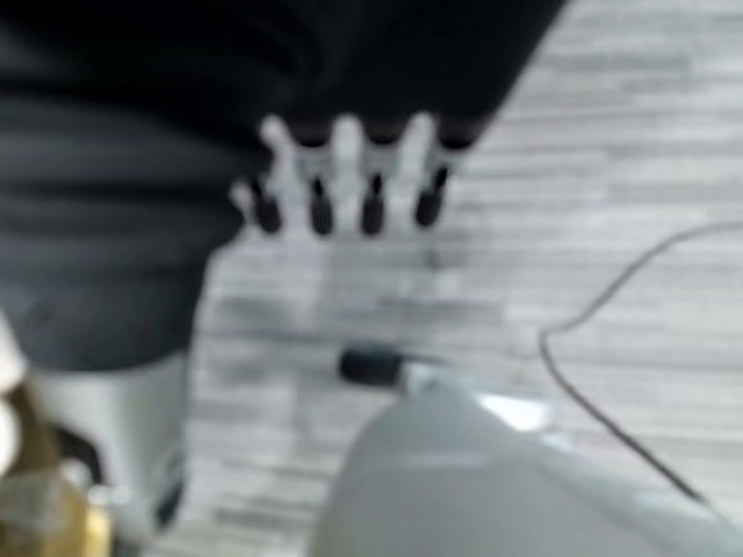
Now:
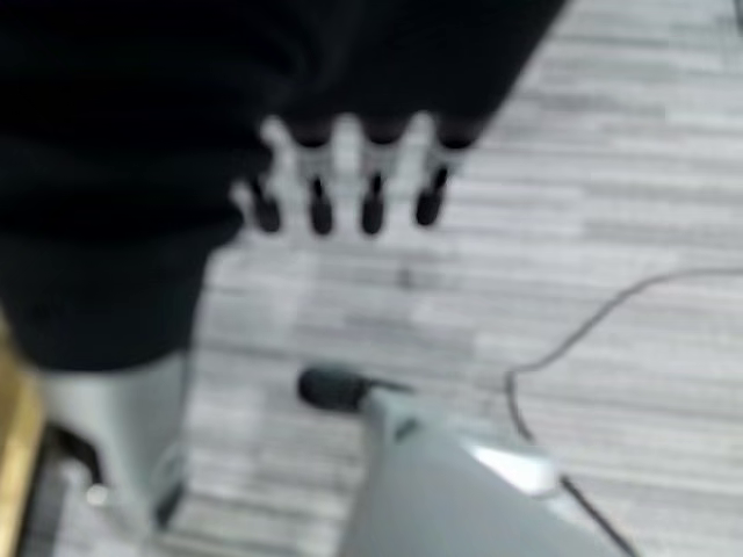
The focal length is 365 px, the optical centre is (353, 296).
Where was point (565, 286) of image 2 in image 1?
[591, 251]
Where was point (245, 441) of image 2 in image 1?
[295, 418]
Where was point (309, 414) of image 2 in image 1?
[349, 391]
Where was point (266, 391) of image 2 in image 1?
[310, 373]
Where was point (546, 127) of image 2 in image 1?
[563, 91]
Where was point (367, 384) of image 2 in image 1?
[401, 360]
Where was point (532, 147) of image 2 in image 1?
[550, 114]
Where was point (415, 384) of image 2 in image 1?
[447, 357]
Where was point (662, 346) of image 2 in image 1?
[691, 303]
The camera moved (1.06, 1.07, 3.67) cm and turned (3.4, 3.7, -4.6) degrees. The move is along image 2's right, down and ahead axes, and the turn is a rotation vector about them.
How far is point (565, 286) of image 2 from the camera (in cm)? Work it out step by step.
Same point in image 1: (591, 251)
Lens distortion: small
With the camera's turn undone = (591, 251) rotated by (-3.4, -3.7, 4.6) degrees = (560, 292)
Shift in y = 292 - 286 = 6 px, too small to triangulate
Depth ≈ 61.1 cm
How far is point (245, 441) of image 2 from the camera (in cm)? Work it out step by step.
Same point in image 1: (295, 418)
Lens distortion: small
With the camera's turn undone = (295, 418) rotated by (-3.4, -3.7, 4.6) degrees = (258, 438)
Shift in x = 258 - 245 = 13 px
Pixels from centre = 258 - 353 = -95 px
Depth = (focal length * move right - pixels from centre * move ahead) / shift = (365 * 1.06 - (-95) * 3.67) / 13 = (386.9 - (-348.65)) / 13 = 735.55 / 13 = 56.6 cm
